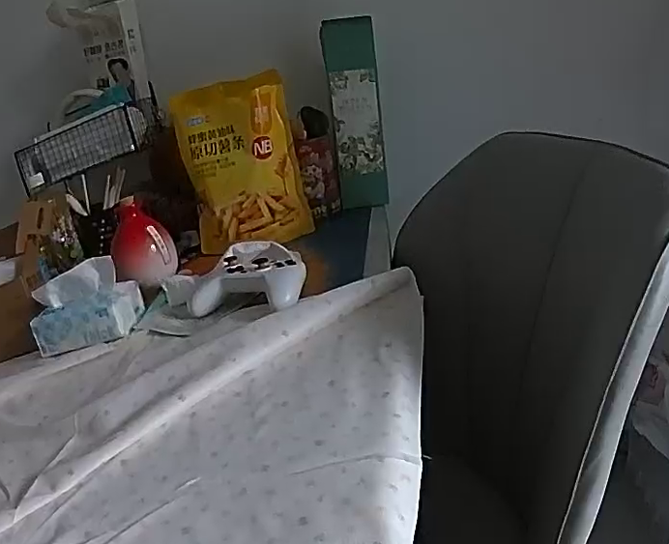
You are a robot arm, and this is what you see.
Question: In terms of distance to the camera, which is greater: pixel (x=356, y=517) or pixel (x=565, y=93)?
Answer: pixel (x=565, y=93)

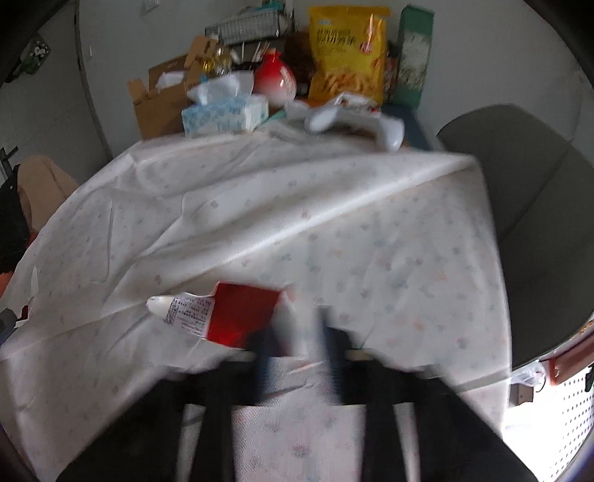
Question: In terms of distance to the camera, which is greater: pixel (x=469, y=367) or pixel (x=407, y=273)?
Answer: pixel (x=407, y=273)

